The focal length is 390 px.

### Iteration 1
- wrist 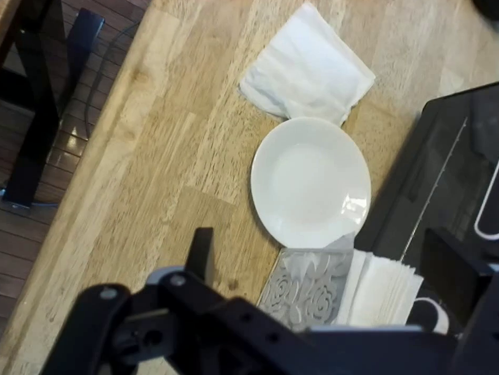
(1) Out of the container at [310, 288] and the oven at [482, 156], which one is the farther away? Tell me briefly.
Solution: The oven, it's more distant.
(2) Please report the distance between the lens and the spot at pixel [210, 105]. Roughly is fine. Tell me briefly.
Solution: I'd say 0.45 metres.
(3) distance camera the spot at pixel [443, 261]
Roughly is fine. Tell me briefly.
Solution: Approximately 0.14 metres.

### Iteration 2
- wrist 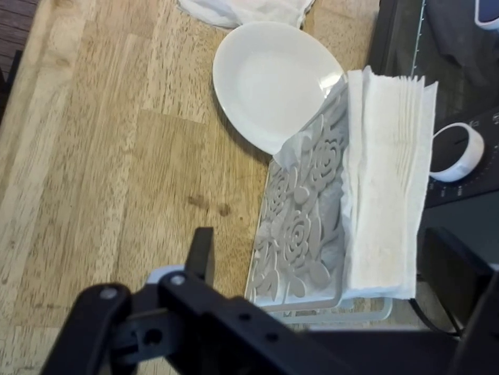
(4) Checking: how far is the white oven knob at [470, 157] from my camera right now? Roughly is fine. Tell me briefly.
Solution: Around 0.26 metres.
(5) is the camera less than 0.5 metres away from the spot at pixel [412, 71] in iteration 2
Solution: yes
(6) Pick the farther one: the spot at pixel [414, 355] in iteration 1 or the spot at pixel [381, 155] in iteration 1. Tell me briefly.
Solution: That would be the spot at pixel [381, 155] in iteration 1.
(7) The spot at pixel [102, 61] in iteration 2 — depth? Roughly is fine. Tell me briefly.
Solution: The depth is 0.37 metres.
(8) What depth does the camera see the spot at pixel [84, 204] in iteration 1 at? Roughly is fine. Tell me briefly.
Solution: 0.39 metres, roughly.
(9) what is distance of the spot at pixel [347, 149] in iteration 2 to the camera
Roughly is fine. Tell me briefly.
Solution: Depth: 0.23 metres.
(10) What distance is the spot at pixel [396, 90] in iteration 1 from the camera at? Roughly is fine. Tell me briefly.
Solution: Its depth is about 0.57 metres.
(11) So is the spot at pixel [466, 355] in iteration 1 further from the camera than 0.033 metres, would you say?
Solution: yes
